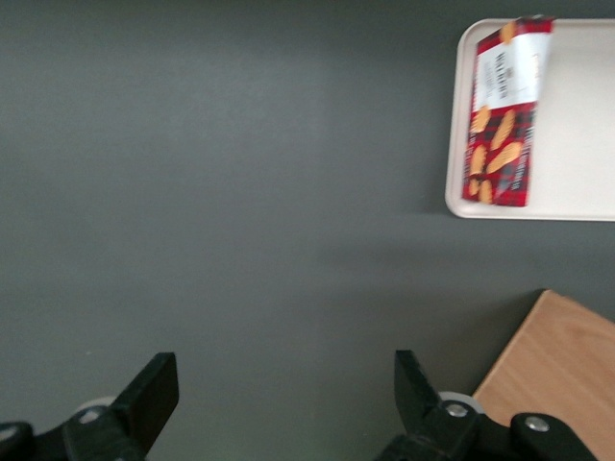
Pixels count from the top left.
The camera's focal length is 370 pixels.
The point at (134, 280) has a depth from the camera of 595 mm.
The actual distance between the point at (588, 334) and the point at (134, 280) is close to 644 mm.
Going straight from the point at (167, 266) to the point at (171, 147) covers 184 mm.
